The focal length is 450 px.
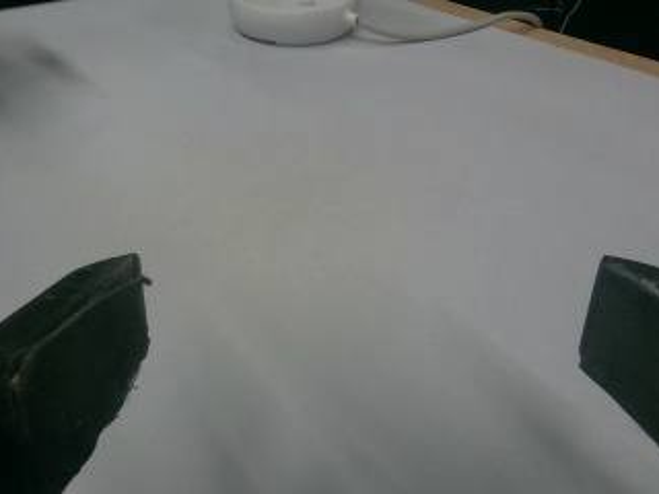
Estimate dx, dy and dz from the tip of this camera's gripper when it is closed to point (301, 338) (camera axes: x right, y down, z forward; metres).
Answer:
(-0.016, 0.029, 0.060)

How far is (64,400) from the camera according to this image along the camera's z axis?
0.219 feet

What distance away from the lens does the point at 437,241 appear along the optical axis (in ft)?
0.701

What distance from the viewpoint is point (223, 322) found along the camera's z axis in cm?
17.6

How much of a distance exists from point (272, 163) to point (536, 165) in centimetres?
15.3

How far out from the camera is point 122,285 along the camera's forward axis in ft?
0.268

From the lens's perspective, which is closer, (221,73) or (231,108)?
(231,108)

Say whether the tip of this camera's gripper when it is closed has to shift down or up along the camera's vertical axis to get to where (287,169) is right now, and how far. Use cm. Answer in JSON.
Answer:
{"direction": "up", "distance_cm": 5.0}

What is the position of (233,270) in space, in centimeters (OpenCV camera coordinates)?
(-4.2, 1.0, 19.6)

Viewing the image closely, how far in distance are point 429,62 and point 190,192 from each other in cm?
23.6

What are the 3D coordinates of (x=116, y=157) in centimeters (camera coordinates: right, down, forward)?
(-12.4, -5.2, 25.7)

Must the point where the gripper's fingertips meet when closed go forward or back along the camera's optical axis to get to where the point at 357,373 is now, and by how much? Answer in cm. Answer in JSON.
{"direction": "forward", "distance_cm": 5.0}

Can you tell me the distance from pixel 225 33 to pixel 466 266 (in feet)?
1.052

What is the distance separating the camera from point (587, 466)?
0.465 ft

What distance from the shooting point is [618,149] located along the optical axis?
0.279 meters

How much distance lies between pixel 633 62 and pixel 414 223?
31.0cm

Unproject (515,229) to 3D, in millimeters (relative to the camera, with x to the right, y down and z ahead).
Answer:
(91, -9, 222)

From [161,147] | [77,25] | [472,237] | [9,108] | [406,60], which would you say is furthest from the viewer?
[77,25]

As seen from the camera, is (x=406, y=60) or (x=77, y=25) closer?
(x=406, y=60)

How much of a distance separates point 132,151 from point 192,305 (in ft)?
0.420

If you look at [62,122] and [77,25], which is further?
[77,25]

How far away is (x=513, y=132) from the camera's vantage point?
28.9 cm

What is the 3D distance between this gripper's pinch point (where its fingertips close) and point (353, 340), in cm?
6.7

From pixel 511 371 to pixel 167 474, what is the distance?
0.122m

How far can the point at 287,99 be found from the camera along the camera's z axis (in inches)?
12.29

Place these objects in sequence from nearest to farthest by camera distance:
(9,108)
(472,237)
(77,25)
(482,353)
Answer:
(482,353), (472,237), (9,108), (77,25)

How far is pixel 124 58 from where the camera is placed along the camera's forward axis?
35.5 cm
